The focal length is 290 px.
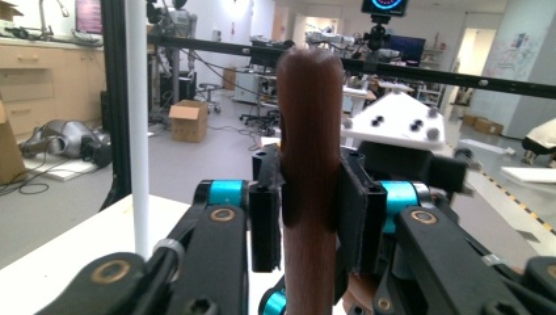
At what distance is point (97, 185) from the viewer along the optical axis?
190.6cm

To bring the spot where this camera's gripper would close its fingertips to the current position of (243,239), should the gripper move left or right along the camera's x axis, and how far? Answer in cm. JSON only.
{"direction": "left", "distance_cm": 1.7}

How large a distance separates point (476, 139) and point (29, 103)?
18.142ft

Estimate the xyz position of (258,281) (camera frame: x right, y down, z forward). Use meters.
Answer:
(-0.031, 0.202, 0.462)

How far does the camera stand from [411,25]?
4798 millimetres

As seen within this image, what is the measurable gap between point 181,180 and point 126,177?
863mm

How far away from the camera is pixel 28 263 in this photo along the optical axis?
445mm

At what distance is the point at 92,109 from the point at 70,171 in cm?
117.3

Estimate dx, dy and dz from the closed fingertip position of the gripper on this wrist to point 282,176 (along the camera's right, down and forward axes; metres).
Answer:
(-0.008, -0.001, -0.024)

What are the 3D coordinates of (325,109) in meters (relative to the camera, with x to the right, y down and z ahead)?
(0.014, -0.014, 0.081)

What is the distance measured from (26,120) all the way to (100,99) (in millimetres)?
762

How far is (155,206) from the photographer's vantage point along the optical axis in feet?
2.089

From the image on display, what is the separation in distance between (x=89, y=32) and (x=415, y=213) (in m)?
3.683

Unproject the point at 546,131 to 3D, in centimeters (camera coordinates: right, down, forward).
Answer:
(336.6, -32.0, 355.0)

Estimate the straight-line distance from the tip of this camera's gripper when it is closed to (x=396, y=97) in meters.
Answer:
0.101

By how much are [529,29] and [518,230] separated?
12.006 ft

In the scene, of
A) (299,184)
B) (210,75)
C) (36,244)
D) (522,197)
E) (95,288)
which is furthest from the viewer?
(210,75)

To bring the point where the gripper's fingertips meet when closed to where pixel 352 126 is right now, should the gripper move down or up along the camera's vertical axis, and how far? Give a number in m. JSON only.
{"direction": "up", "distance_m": 0.024}

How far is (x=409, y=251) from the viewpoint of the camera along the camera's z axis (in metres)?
0.064

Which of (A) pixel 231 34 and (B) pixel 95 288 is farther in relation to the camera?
(A) pixel 231 34

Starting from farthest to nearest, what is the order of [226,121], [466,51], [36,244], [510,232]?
1. [466,51]
2. [226,121]
3. [510,232]
4. [36,244]

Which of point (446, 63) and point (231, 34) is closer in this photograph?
point (231, 34)

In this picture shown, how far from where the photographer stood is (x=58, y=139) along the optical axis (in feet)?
6.751

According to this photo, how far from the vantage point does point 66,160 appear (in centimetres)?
208.6

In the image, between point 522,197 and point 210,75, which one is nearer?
point 522,197

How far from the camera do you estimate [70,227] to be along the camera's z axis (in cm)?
147.6

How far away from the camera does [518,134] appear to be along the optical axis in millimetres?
4272
